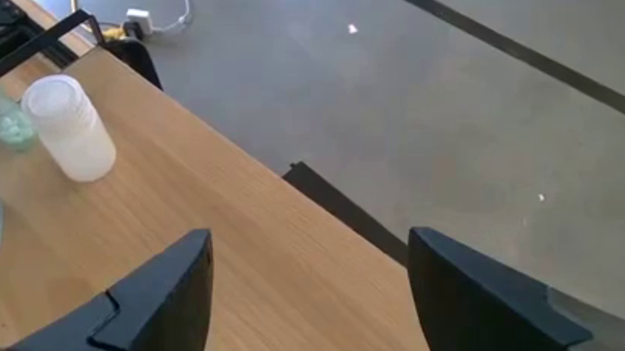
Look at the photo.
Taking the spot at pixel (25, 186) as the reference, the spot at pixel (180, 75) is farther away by 1319mm.
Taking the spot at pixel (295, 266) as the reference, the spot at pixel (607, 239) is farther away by 1117mm.
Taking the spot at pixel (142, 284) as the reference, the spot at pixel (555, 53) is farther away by 1657mm.
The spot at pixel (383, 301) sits 260mm from the camera.
